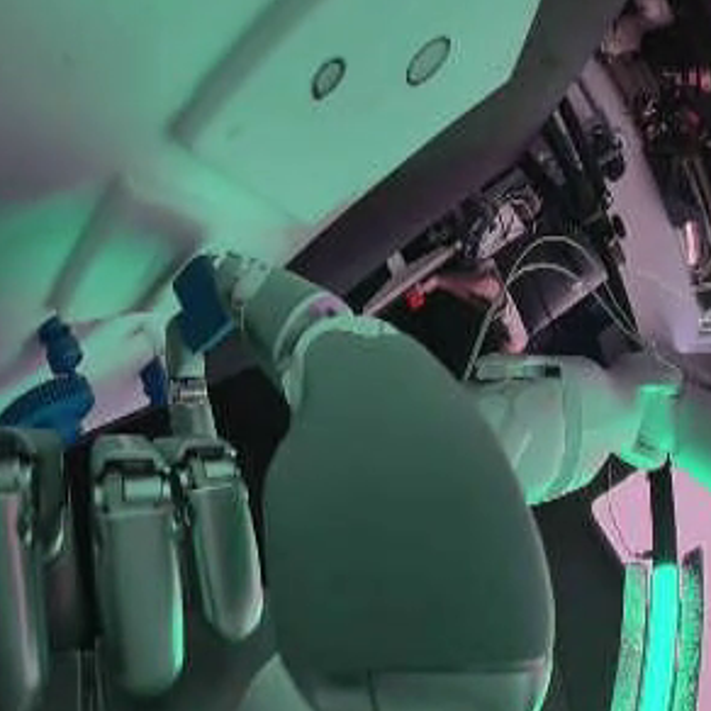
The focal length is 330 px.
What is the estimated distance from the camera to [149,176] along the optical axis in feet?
0.252

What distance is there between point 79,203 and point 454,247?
1.506 m

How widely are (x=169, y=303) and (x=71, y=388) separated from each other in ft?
0.207

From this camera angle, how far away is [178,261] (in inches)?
4.83

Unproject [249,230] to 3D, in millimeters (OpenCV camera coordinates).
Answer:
(-48, -48, 146)

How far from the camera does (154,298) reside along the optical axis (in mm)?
128

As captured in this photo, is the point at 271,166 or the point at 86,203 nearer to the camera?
the point at 86,203

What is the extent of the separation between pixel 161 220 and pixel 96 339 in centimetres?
7.2

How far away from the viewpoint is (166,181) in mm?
83

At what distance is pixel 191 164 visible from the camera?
8.6 centimetres

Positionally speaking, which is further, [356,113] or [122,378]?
[122,378]

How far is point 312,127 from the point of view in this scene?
0.109 metres

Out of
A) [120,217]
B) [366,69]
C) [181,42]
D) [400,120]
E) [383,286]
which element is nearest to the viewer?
[181,42]

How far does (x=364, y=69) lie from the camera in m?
0.098

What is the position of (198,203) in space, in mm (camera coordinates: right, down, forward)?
(-53, -45, 103)

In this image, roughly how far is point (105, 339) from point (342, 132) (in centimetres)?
13.5

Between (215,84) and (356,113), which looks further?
(356,113)

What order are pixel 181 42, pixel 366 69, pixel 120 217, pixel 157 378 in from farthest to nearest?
pixel 157 378
pixel 366 69
pixel 120 217
pixel 181 42

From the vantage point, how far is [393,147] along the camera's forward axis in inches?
6.88

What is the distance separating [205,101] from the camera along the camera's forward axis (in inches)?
2.80

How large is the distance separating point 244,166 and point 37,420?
0.434ft

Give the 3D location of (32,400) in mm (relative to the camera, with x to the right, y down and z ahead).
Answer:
(-148, 13, 101)
